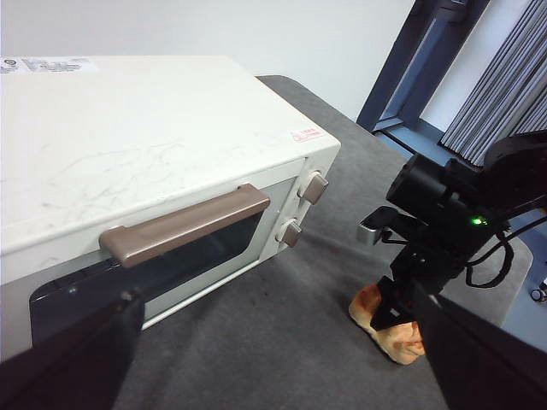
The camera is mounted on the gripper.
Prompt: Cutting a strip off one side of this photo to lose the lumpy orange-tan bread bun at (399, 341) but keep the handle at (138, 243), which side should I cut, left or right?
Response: Right.

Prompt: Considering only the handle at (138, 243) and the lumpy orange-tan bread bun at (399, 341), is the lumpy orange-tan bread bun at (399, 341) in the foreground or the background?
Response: The background.

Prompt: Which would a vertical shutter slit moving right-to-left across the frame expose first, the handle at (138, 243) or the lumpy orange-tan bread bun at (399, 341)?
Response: The lumpy orange-tan bread bun.

